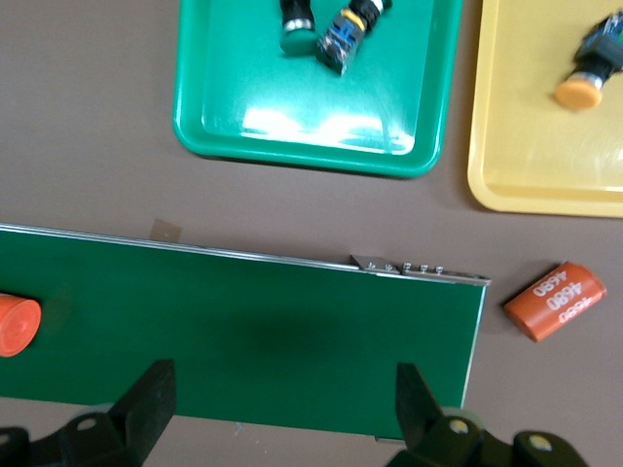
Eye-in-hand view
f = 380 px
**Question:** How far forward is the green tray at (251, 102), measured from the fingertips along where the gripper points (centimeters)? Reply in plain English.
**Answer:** Ignoring sideways offset, the green tray at (251, 102) is ahead of the fingertips along the gripper's axis by 22.6 cm.

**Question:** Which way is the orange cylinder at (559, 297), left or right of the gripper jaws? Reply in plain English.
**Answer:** In the photo, the orange cylinder at (559, 297) is found to the right of the gripper.

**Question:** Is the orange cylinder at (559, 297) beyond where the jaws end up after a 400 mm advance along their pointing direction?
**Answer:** nope

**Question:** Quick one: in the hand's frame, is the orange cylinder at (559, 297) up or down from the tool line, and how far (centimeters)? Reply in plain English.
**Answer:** The TCP, moving up or down in the gripper's frame to center on the orange cylinder at (559, 297), needs to go 2.3 cm down.

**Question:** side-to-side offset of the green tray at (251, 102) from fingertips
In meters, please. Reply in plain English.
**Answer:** The off-center distance of the green tray at (251, 102) from the gripper centerline is 0.048 m left.

